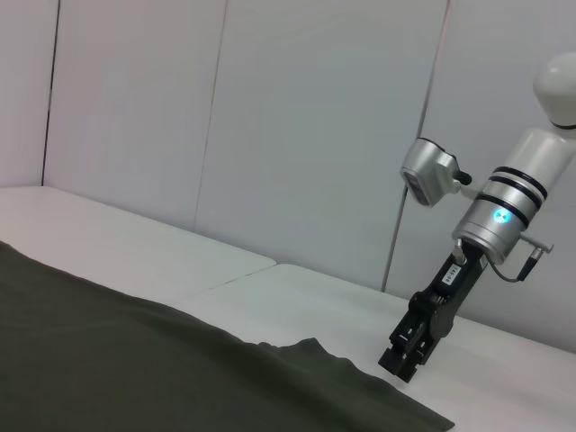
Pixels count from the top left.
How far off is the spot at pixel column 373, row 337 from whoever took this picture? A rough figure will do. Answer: 68 centimeters.
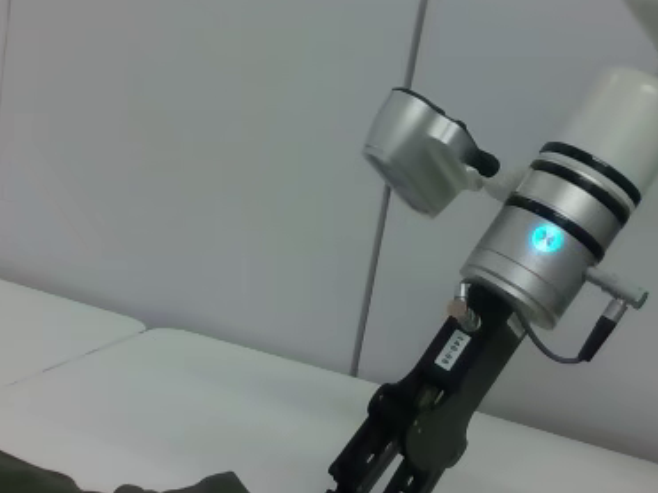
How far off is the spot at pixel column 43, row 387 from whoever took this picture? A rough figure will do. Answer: 74 centimeters.
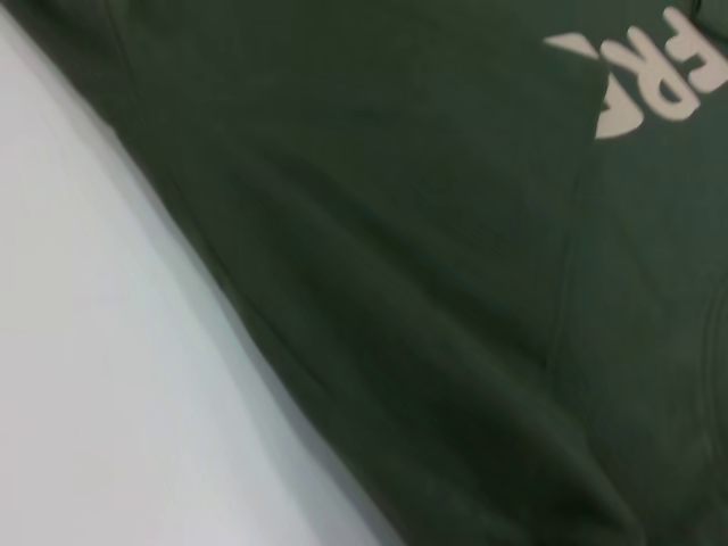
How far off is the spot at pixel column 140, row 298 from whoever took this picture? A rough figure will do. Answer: 20 centimeters.
